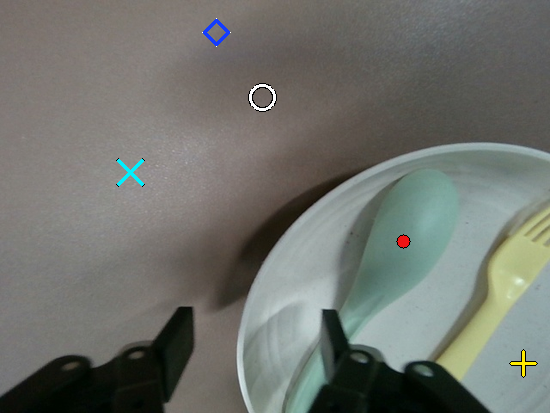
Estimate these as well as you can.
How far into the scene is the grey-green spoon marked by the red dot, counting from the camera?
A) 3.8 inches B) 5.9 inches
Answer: B
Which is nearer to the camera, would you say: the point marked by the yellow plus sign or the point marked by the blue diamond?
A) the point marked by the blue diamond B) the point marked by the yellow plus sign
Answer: A
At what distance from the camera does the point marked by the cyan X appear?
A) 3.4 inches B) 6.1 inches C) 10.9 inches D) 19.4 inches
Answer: B
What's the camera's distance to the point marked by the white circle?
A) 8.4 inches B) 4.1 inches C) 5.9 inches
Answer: C
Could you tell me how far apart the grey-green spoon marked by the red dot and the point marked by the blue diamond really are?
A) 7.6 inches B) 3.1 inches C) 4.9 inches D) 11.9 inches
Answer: C
